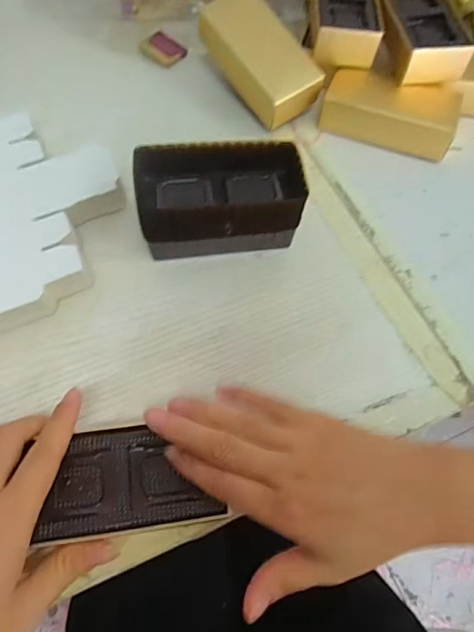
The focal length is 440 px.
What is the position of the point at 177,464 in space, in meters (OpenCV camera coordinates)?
(-0.032, 0.081, 0.236)

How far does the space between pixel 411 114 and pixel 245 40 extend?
0.157 metres

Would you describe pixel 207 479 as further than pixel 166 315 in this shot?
No

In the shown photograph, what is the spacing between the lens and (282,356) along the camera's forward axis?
303mm

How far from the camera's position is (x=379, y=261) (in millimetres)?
342

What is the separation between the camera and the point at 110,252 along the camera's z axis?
33.4 centimetres

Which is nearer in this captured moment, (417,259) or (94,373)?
(94,373)

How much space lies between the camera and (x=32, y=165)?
1.133ft

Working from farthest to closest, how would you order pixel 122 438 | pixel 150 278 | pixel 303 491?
pixel 150 278 > pixel 122 438 > pixel 303 491

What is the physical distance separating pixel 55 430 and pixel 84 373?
0.063 metres

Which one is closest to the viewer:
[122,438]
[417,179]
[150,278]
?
[122,438]

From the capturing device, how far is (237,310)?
1.046 ft

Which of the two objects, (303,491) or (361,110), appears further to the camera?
(361,110)

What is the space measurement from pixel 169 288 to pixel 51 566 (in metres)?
0.186

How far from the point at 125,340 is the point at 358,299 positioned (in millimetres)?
172

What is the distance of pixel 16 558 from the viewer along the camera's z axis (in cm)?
20.6

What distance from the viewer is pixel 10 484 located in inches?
8.56

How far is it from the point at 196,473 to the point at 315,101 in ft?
1.124

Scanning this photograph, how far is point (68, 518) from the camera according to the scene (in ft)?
0.745

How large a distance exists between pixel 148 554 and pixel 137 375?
10.9 cm

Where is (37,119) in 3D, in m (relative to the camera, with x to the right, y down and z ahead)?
(-0.168, -0.165, 0.372)

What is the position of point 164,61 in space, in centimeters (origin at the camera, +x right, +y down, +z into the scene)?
(-7.2, -25.2, 43.9)

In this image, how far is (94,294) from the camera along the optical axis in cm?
32.0
